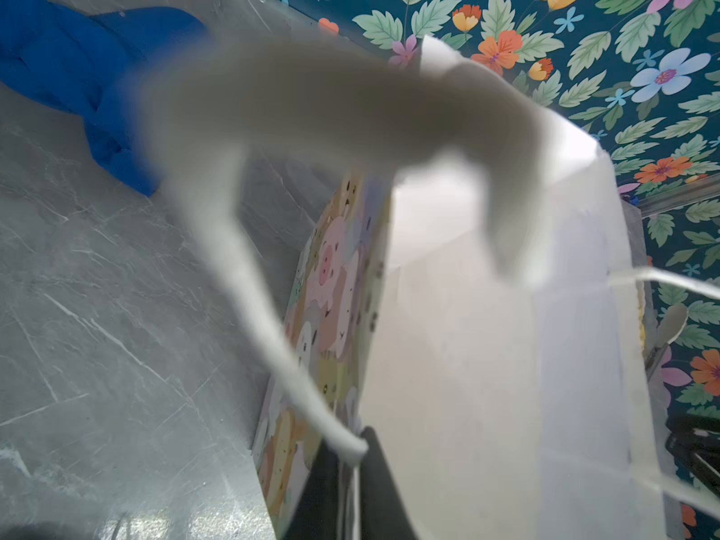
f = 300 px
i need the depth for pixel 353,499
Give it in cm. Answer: 6.6
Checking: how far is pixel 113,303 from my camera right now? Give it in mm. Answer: 277
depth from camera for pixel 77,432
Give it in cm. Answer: 24.8
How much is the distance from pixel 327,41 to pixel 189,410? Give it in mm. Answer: 491
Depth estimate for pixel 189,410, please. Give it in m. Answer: 0.285
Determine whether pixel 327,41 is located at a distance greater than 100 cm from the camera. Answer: No
